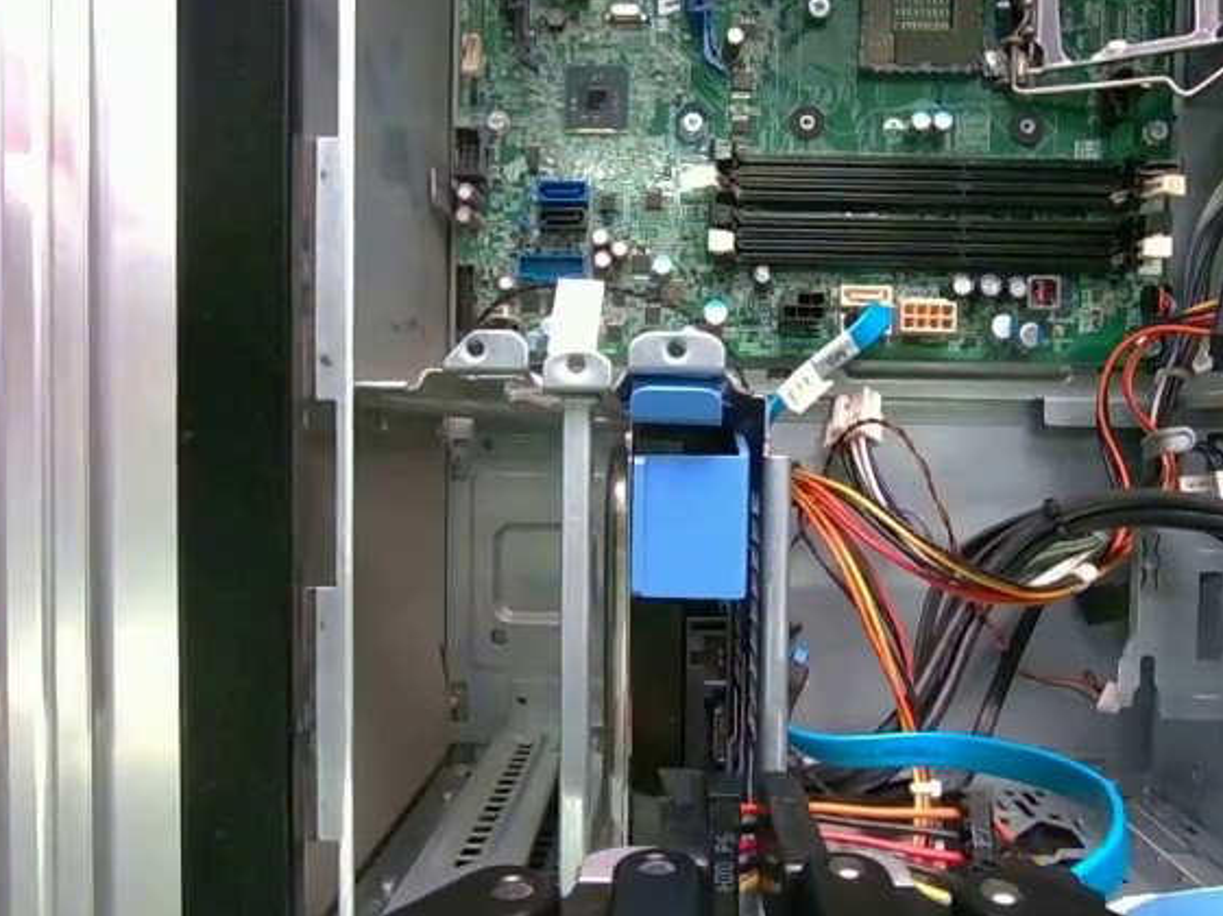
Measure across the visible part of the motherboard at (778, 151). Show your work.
True size ≈ 24.5 cm
Endpoints: (454, 149), (1172, 154)
Size in the image = √((1172 − 454)² + (154 − 149)²) = 718 px
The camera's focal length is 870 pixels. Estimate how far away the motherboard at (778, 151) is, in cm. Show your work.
Distance from the camera = focal length × true size ÷ size in the image = 870 × 24.5 ÷ 718 = 29.7 cm
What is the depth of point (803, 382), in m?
0.250
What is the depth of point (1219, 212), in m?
0.284
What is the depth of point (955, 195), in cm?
29.0
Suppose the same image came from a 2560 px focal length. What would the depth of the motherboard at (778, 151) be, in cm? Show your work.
Distance from the camera = focal length × true size ÷ size in the image = 2560 × 24.5 ÷ 718 = 87.4 cm
